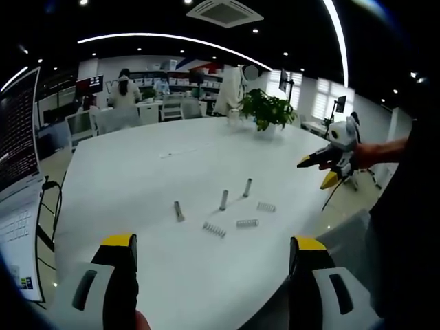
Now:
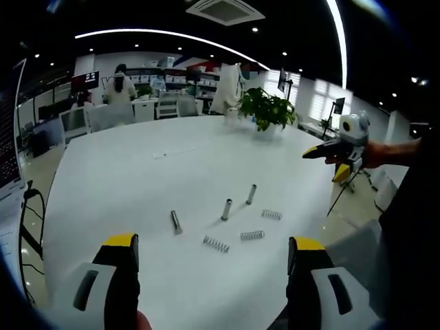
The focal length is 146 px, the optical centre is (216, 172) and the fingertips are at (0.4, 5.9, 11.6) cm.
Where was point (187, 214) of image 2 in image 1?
[189, 205]
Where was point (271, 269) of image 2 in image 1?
[264, 254]
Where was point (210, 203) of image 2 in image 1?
[209, 195]
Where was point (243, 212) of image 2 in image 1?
[240, 203]
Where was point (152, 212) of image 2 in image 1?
[157, 203]
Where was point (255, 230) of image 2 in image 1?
[250, 219]
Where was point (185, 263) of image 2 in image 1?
[186, 246]
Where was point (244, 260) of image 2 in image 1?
[239, 244]
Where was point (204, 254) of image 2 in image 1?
[203, 238]
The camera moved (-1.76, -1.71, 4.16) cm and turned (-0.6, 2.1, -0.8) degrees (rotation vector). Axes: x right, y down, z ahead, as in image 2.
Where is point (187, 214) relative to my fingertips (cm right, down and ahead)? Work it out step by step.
Match in image 1: (189, 205)
Lens distortion: too large to triangulate
Depth ≈ 31.8 cm
Right of the camera ≈ -6.6 cm
Down from the camera ≈ 9.8 cm
Offset = (right, down, depth) - fingertips = (-6.6, 9.8, 31.8) - (0.4, 5.9, 11.6) = (-7.0, 3.9, 20.2) cm
Would the fingertips close on that exact spot? no
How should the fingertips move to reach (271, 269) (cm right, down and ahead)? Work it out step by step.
Match in image 1: (264, 254)
Lens distortion: too large to triangulate
Depth ≈ 21.8 cm
Right of the camera ≈ 10.5 cm
Down from the camera ≈ 18.7 cm
Offset = (right, down, depth) - fingertips = (10.5, 18.7, 21.8) - (0.4, 5.9, 11.6) = (10.1, 12.8, 10.2) cm
Would the fingertips close on that exact spot? no
